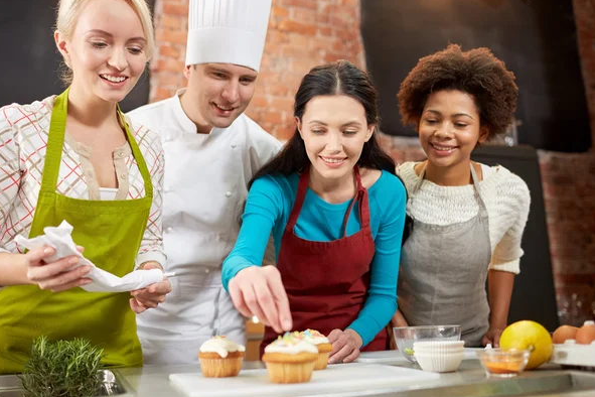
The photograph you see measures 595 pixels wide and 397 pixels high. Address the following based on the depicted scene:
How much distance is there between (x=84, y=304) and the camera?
156 centimetres

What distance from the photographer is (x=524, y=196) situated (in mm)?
2365

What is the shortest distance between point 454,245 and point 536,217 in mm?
2484

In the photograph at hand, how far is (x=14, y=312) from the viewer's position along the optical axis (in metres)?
1.50

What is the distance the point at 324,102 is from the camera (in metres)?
1.88

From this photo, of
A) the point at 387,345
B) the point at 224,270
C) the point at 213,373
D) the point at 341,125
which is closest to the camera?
the point at 213,373

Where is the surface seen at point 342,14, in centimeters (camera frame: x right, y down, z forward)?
(31, -124, 437)

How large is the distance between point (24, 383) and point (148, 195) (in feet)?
1.82

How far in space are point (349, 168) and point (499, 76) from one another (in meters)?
0.89

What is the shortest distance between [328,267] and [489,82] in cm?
95

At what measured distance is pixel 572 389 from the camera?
1.27 m

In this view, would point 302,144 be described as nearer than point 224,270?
No

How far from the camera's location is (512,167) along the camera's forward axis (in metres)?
4.46

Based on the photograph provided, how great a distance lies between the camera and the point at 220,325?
84.8 inches

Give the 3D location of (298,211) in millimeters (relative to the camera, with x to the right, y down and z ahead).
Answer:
(3, 38, 1938)

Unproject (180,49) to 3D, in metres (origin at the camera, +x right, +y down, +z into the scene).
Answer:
(-0.70, -0.89, 3.87)

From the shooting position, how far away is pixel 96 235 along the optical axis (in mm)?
1575

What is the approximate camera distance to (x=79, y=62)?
1.58 m

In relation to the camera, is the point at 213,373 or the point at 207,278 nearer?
the point at 213,373

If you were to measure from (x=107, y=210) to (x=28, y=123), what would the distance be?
0.27m

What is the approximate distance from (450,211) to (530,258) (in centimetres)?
243

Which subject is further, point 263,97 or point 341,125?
point 263,97

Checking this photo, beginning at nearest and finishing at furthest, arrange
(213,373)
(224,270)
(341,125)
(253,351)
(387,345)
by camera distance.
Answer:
(213,373) → (224,270) → (341,125) → (387,345) → (253,351)
